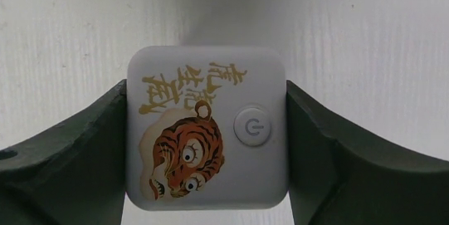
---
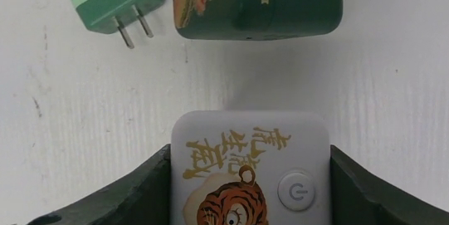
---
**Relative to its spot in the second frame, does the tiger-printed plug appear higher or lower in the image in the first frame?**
Higher.

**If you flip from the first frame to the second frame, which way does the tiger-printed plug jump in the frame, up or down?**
Down.

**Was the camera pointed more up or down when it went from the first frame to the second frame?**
Up.

